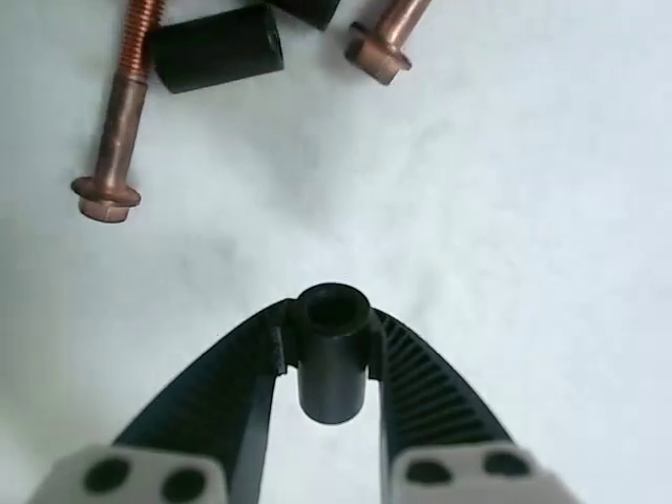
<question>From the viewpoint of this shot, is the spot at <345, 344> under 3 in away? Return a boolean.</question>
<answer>false</answer>
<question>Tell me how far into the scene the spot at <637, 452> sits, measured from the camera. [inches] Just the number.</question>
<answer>8.0</answer>
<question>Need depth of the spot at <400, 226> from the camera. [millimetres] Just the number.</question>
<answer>163</answer>
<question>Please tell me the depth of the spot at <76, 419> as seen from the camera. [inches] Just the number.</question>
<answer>8.0</answer>
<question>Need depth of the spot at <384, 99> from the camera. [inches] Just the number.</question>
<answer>5.7</answer>
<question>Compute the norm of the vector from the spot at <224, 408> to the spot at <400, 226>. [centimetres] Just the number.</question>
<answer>9.2</answer>
